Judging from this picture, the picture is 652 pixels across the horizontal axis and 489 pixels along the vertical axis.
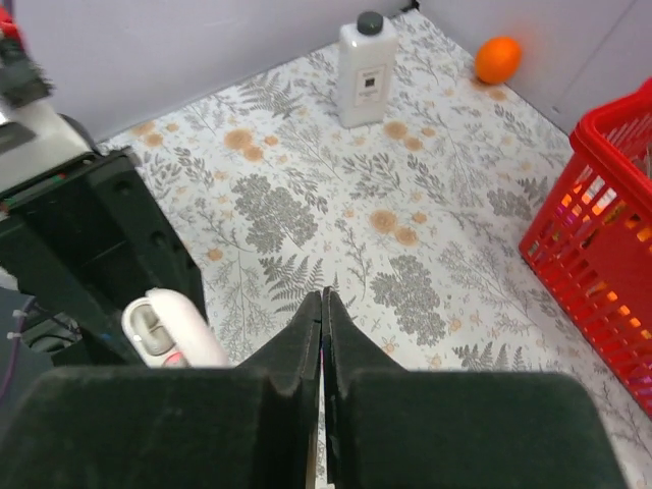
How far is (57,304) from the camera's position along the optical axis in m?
0.197

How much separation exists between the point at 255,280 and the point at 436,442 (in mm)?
534

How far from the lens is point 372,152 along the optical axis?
0.657 meters

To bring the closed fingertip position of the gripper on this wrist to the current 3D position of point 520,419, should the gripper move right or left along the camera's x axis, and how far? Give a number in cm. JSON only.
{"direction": "right", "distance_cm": 1.7}

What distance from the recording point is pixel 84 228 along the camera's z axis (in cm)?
21.1

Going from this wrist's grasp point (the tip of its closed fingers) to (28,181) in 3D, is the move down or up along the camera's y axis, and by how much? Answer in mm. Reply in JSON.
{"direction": "up", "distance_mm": 52}

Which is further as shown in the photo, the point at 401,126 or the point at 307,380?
the point at 401,126

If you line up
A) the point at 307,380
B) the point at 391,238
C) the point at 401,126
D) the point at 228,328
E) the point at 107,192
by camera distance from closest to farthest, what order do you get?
the point at 307,380 → the point at 107,192 → the point at 228,328 → the point at 391,238 → the point at 401,126

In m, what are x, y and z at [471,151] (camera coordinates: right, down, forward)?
(0.240, -0.162, 0.660)

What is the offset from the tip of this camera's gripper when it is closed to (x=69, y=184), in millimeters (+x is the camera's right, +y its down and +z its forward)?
(-124, -50, 44)

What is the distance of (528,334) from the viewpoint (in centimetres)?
52.2

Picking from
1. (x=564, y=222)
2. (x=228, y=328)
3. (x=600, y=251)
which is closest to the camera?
(x=600, y=251)

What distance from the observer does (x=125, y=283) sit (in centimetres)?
24.6

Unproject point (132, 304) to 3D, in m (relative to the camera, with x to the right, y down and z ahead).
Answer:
(-0.102, 0.029, 0.210)

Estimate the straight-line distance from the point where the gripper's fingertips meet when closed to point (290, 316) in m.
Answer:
0.391

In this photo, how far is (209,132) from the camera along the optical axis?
67.2 centimetres

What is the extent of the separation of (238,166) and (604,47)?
0.575 m

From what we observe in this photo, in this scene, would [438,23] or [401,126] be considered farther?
[438,23]

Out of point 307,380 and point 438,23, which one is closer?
point 307,380

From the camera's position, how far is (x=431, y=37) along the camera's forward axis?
792mm

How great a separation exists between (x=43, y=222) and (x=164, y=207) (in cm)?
42.6

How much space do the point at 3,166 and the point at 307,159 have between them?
49.3cm

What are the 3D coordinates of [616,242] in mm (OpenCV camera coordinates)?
(291, -6, 396)

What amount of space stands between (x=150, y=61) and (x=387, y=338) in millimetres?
586

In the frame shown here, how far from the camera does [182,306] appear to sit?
201 mm

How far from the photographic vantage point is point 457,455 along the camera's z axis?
30 mm

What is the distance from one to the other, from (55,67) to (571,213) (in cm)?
73.1
